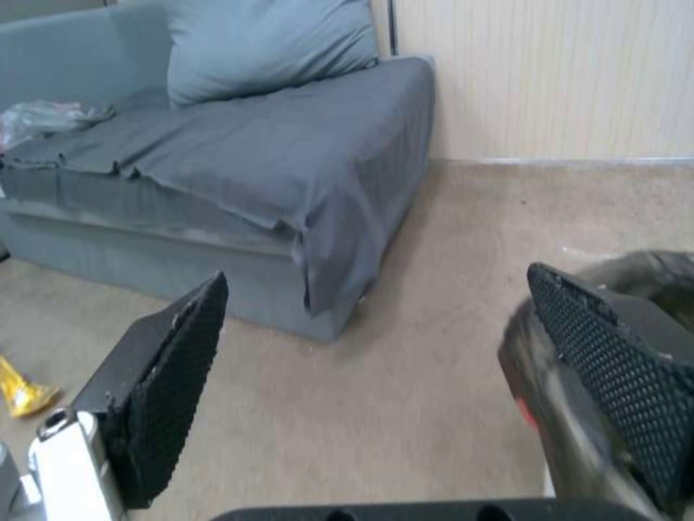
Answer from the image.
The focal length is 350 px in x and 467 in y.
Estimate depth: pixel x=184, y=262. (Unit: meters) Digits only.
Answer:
0.805
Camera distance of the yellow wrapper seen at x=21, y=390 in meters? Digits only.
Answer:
0.710
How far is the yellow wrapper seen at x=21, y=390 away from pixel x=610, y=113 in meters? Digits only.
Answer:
1.532
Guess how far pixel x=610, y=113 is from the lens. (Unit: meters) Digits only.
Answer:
1.004
